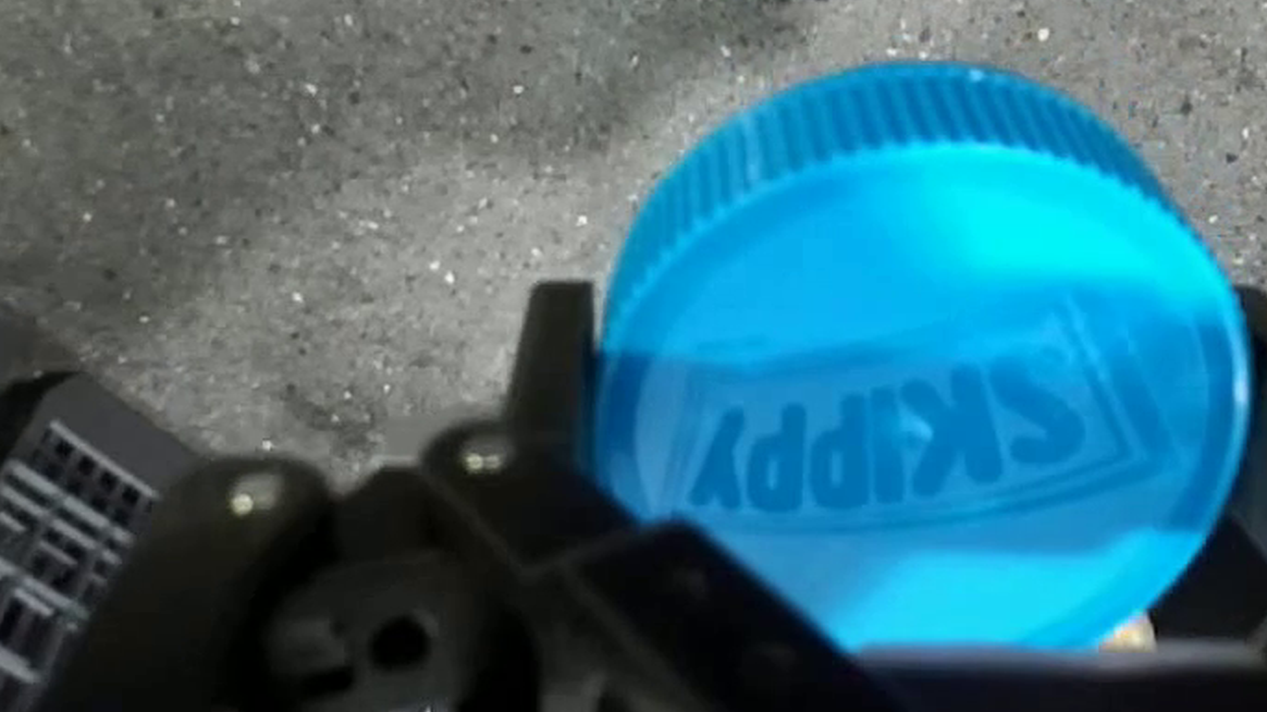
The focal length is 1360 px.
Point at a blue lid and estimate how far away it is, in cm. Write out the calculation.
Location: (922, 415)
Opposite edges: (656, 186), (1210, 531)
Span in pixels = sqrt((1210 - 656)^2 + (531 - 186)^2) = 653 px
True span: about 7.0 cm
Depth = focal length * true span / span in pixels = 1360 * 7.0 / 653 = 14.6 cm
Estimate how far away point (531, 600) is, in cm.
9.6
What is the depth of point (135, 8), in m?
0.320
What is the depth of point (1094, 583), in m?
0.149
